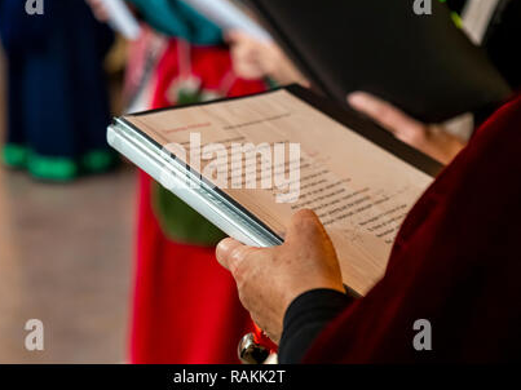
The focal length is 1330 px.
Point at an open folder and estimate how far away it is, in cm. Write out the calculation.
Pixel: (283, 171)
Edge pixels: (110, 127), (415, 202)
Size in the image = √((415 - 110)² + (202 - 127)²) = 314 px
Real size ≈ 29.0 cm
Depth = focal length × real size / size in the image = 1330 × 29.0 / 314 = 122.8 cm
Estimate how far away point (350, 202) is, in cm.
122.2
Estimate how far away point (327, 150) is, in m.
1.296
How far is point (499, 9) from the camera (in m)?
1.691
